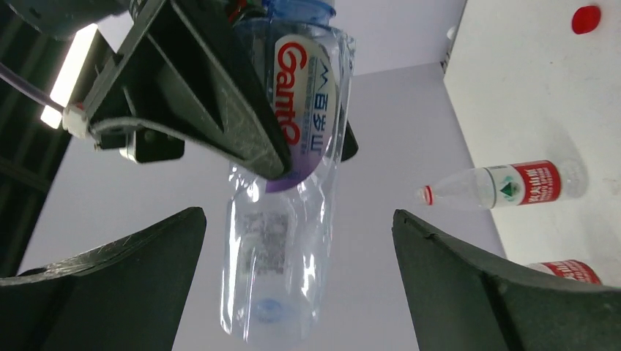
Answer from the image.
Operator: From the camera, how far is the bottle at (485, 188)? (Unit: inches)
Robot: 17.9 inches or so.
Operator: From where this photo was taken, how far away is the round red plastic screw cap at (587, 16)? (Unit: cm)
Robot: 39.1 centimeters or so.
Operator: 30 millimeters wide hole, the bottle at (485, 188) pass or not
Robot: no
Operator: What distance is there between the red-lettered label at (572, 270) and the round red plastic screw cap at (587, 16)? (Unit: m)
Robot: They're about 0.319 meters apart.
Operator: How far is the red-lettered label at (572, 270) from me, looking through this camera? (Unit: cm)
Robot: It's roughly 39.6 centimeters from the lens.
